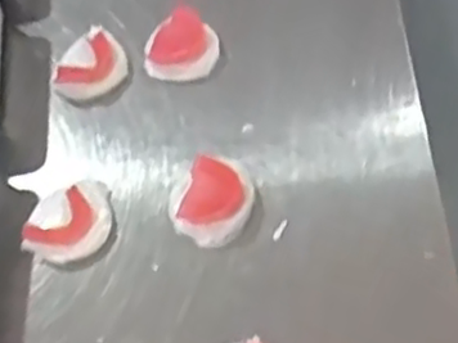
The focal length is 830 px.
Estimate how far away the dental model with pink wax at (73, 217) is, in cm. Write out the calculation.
Edge pixels: (23, 226), (113, 226)
Physical size ≈ 7.7 cm
Apparent size = 113 − 23 = 90 px
Depth = focal length × physical size ÷ apparent size = 830 × 7.7 ÷ 90 = 71.0 cm
